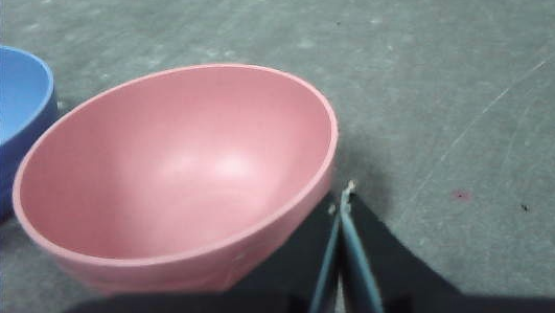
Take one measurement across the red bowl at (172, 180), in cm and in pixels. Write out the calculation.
True size ≈ 13.8 cm
Opposite edges: (15, 183), (330, 172)
Apparent size = √((330 - 15)² + (183 - 172)²) = 315 px
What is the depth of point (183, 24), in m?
0.523
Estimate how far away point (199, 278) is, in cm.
17.6
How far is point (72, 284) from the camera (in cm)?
25.2
